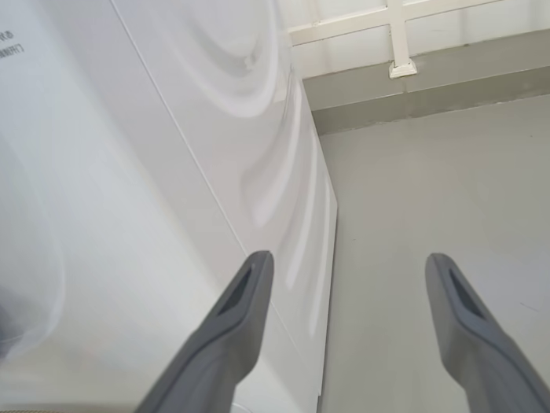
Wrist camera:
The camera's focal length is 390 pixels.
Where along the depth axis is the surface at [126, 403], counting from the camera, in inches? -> 16.8 inches
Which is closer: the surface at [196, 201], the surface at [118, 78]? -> the surface at [118, 78]
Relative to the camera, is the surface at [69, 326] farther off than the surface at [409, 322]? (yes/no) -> no
